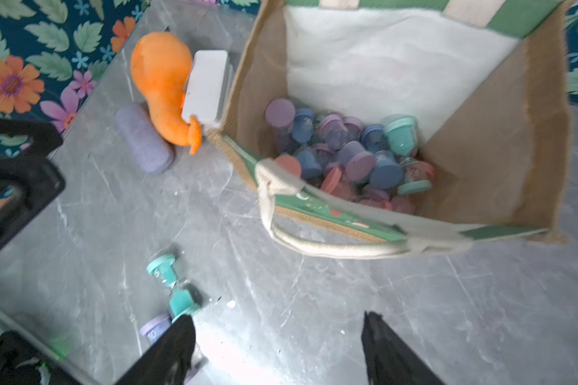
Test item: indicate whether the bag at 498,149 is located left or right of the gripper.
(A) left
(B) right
(B) right
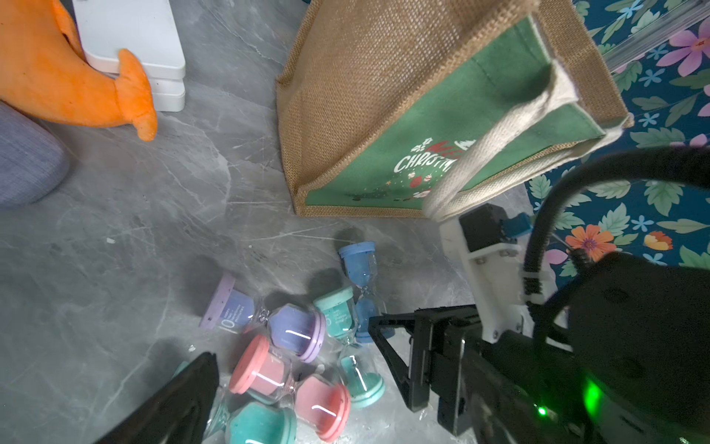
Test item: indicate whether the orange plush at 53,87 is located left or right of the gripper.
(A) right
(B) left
(B) left
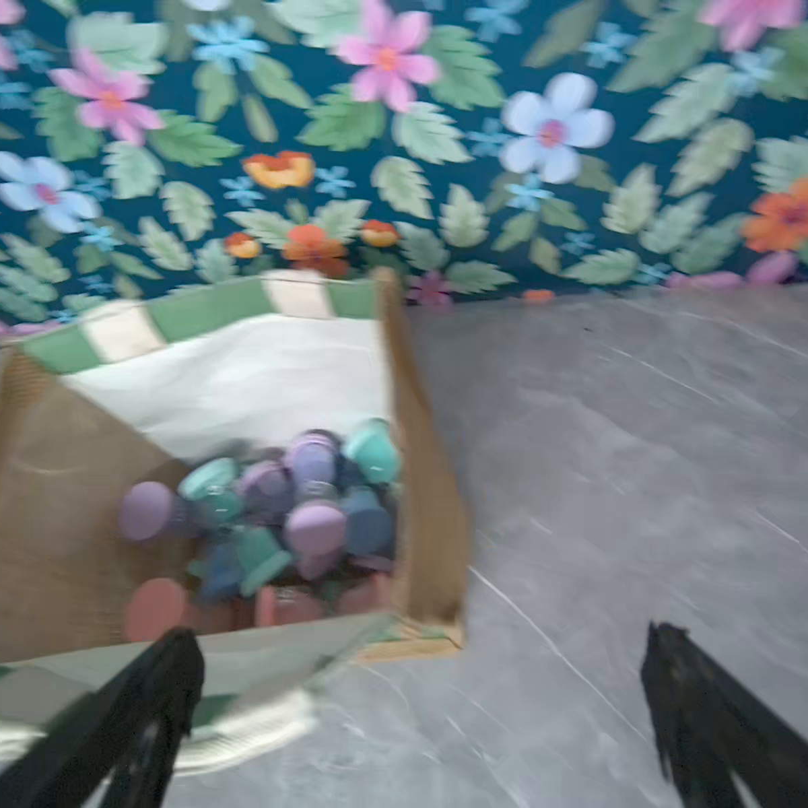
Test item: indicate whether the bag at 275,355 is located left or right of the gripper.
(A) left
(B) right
(A) left
